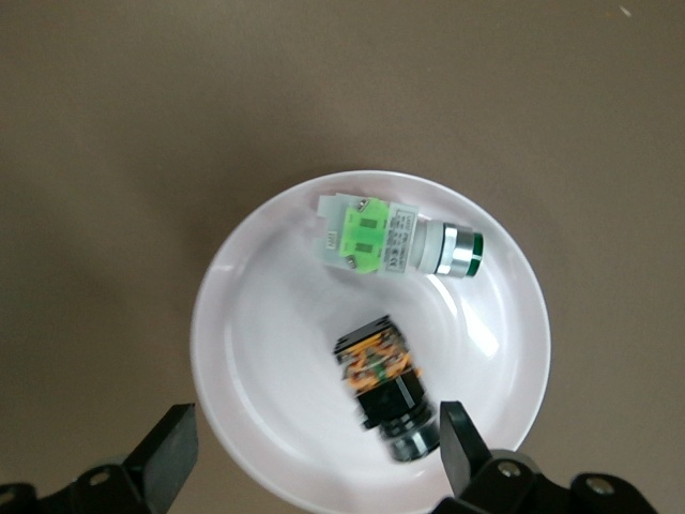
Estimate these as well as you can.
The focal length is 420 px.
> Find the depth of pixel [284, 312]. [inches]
~9.1 in
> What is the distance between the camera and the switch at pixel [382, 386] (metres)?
~0.203 m
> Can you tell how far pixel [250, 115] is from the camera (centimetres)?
~22.7 cm
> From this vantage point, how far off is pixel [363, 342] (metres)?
~0.206 m
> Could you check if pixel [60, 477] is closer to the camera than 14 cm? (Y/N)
N
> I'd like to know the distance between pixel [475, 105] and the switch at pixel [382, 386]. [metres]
~0.154 m
